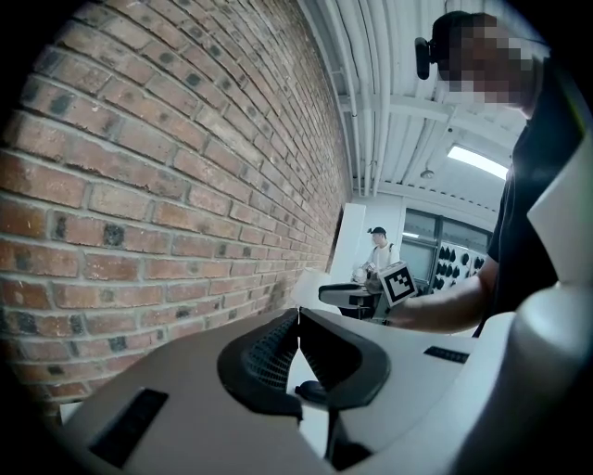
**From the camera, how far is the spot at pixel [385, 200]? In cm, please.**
257.0 cm

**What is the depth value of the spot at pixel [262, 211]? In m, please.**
0.498 m

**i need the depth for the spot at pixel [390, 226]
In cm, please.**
246.2 cm

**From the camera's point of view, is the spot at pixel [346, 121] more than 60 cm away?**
yes

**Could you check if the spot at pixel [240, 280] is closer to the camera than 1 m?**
yes

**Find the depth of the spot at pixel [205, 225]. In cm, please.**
31.3 cm

